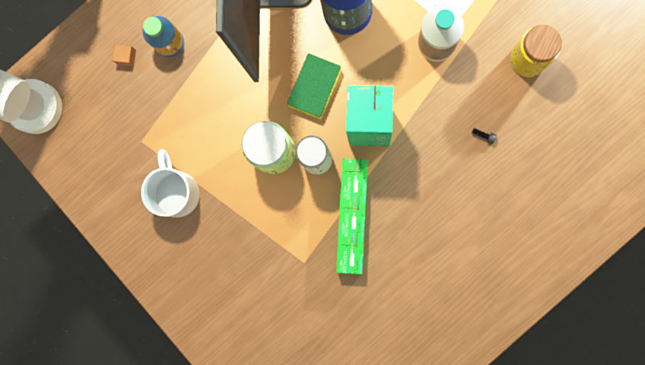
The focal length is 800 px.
Comparing how far the surface at (398, 68) and the box at (369, 115) are from the camera, the nearer is the box at (369, 115).
The bolt at (484, 135) lies at roughly 1.37 metres from the camera.
The distance from the camera to the jar at (268, 147) is 1.27 metres.
The distance between the lens and the bottle at (440, 33) is 1.27 metres.
Measured from the camera, the surface at (452, 50) is 1.35 metres away.
The surface at (643, 211) is at a depth of 1.36 metres.
